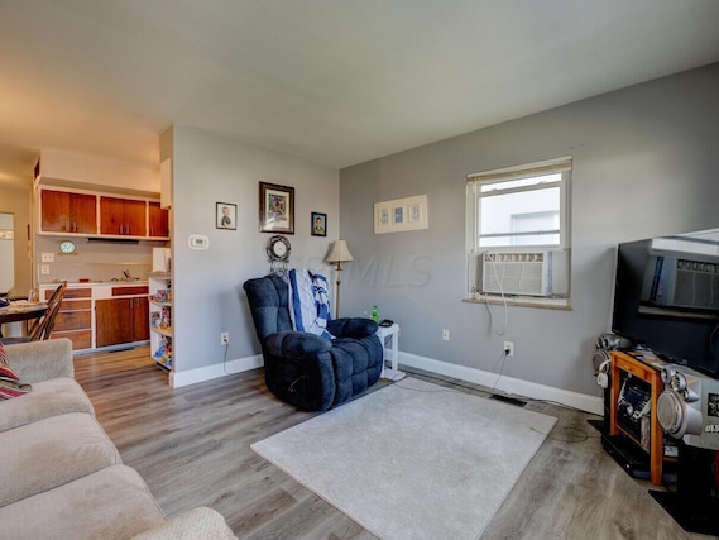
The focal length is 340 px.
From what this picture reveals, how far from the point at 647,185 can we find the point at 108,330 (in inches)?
225

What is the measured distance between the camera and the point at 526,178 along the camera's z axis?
3.01 metres

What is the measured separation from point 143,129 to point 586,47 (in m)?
3.54

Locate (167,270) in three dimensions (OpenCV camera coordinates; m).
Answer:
(-1.92, 0.00, 3.31)

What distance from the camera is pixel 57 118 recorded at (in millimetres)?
2827

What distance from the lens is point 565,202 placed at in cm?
279

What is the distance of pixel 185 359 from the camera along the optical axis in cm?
310

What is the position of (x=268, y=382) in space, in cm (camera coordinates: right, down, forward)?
(-79, 97, 289)

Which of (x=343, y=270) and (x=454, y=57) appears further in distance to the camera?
(x=343, y=270)

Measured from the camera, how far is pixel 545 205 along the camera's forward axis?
2918mm

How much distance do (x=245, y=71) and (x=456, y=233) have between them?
2.27 meters

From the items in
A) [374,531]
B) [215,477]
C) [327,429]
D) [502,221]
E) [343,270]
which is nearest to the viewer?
[374,531]

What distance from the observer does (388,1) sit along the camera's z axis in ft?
5.38

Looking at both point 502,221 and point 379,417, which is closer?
point 379,417

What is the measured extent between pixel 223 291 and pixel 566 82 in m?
3.37

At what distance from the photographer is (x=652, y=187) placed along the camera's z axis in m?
2.39

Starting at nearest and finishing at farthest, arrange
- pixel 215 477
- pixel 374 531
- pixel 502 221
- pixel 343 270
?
pixel 374 531
pixel 215 477
pixel 502 221
pixel 343 270

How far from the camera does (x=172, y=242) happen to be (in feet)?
9.94

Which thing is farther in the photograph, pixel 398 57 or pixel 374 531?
pixel 398 57

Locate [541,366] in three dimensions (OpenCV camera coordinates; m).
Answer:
(1.51, 0.80, 2.85)

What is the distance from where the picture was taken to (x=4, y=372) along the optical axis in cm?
151

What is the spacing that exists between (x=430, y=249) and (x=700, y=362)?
2201mm

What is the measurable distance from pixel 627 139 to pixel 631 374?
165 cm
